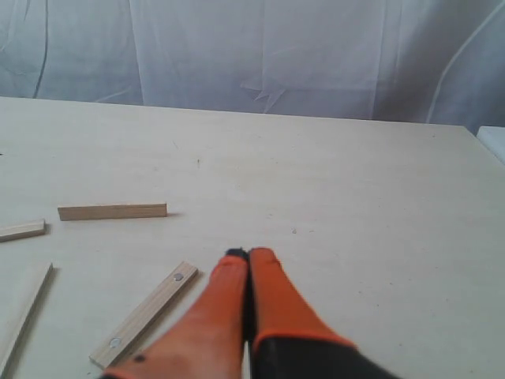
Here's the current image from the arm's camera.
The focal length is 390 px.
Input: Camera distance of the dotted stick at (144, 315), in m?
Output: Roughly 0.317 m from the viewpoint.
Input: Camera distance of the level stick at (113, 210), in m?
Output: Roughly 0.419 m from the viewpoint.
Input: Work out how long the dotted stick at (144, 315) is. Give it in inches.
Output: Around 4.3 in, longest side.
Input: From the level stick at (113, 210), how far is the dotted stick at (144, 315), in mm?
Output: 141 mm or so.
